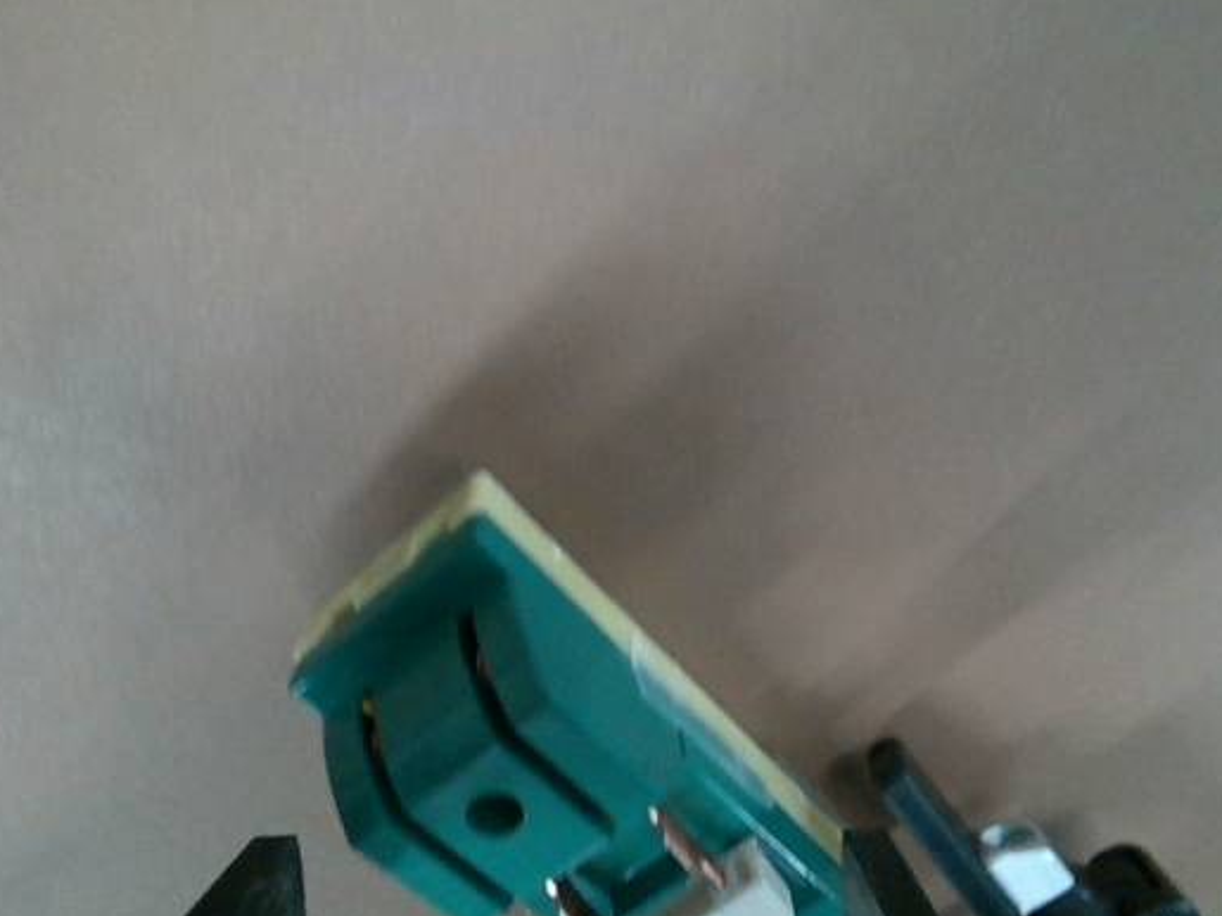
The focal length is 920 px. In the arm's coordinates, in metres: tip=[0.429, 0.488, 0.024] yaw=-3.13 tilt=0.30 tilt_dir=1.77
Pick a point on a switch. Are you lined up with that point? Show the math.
Switch: at (499, 736)
Spot straight below the gripper: (574, 848)
Offset right in the picture ≈ -0.010 m
Offset up in the picture ≈ 0.038 m
Picture right, in the arm's axes = (cos(yaw), sin(yaw)) = (cos(-3.13), sin(-3.13)) = (-1.000, -0.012)
Picture up, in the arm's axes = (-sin(yaw), cos(yaw)) = (0.012, -1.000)
Move = offset right × picture right + offset up × picture up = -0.010 × (-1.000, -0.012) + 0.038 × (0.012, -1.000) = (0.010, -0.038) m
Target = tip + move = (0.429, 0.488) + (0.010, -0.038) = (0.439, 0.450) m
Distance to move = √(0.010² + (-0.038)²) = 0.039 m
Lined up (within 0.02 m)? 0.039 ≥ 0.02, so no
